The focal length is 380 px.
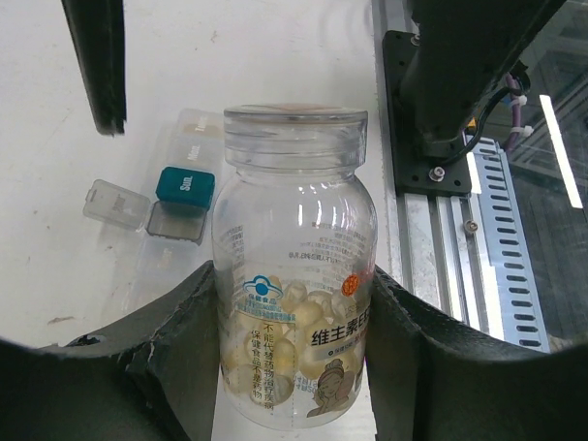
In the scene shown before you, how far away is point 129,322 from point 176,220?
0.631 feet

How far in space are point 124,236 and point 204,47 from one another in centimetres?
20.8

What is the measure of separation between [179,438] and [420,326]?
2.41 inches

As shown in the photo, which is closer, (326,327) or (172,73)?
(326,327)

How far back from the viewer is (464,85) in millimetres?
107

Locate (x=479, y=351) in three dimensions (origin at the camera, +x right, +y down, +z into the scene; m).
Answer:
(0.032, 0.023, 0.065)

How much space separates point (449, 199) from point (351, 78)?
0.157 meters

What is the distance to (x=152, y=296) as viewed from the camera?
26.6cm

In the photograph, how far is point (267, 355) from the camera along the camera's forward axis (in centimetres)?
10.6

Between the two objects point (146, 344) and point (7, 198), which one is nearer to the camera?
point (146, 344)

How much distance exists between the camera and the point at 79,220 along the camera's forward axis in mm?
283

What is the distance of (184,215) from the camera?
275 millimetres

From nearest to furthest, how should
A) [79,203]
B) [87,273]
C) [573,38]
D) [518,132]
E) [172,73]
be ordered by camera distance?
[87,273], [79,203], [172,73], [518,132], [573,38]

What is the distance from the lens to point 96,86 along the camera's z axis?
67 mm

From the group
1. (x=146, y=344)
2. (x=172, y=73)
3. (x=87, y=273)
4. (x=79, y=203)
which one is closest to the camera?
(x=146, y=344)

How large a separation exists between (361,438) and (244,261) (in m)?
0.204

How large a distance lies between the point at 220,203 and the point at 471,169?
31.7 centimetres

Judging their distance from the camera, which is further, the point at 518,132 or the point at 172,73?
the point at 518,132

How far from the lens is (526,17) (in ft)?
0.297

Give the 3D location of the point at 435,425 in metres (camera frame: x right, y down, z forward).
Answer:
(0.025, 0.036, 0.066)

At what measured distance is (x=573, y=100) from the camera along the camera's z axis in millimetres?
424

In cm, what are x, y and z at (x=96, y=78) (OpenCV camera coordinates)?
(-3.5, -2.5, 6.6)

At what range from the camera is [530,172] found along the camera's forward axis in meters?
0.369
